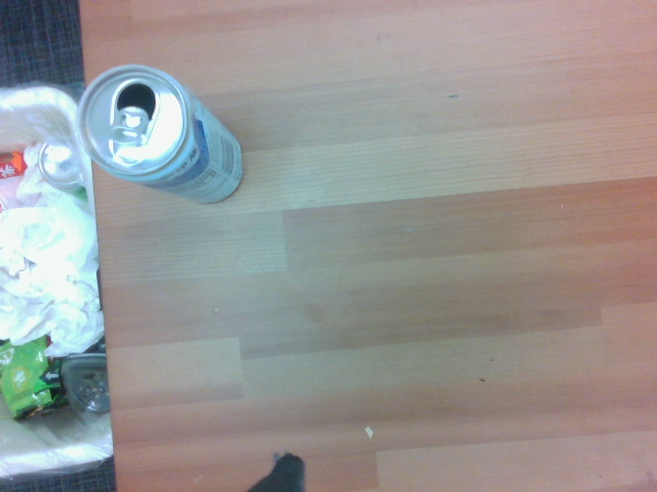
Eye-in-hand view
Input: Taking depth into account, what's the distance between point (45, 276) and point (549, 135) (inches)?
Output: They're about 19.6 in apart.
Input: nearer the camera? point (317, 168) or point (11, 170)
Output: The nearer one is point (317, 168).
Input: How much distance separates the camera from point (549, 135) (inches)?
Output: Close to 17.6 in.
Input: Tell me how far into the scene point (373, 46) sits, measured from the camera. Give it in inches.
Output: Depth: 17.8 in.
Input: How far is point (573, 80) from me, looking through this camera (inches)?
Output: Approximately 17.7 in.
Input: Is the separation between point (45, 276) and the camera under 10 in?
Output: No
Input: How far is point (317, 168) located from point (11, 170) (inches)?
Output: Estimated: 15.5 in.
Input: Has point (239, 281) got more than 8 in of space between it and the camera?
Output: Yes
